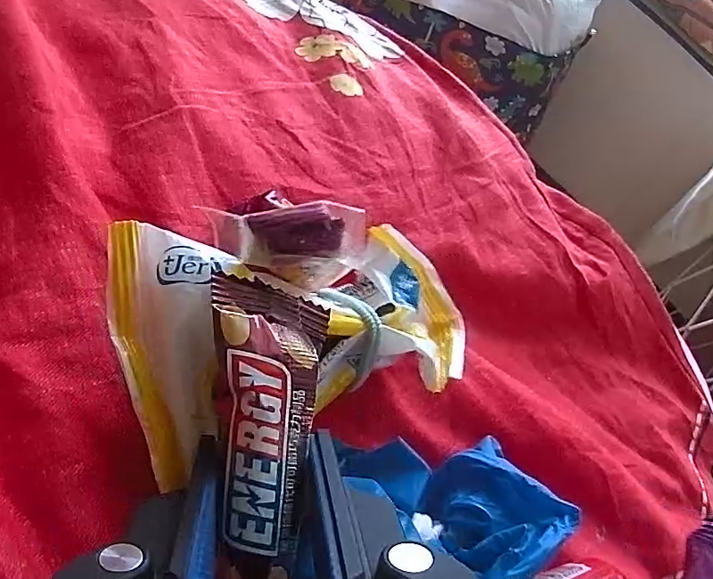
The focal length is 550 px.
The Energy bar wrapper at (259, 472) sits 100 mm from the camera.
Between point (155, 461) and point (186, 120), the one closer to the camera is point (155, 461).
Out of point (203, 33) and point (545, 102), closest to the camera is point (203, 33).
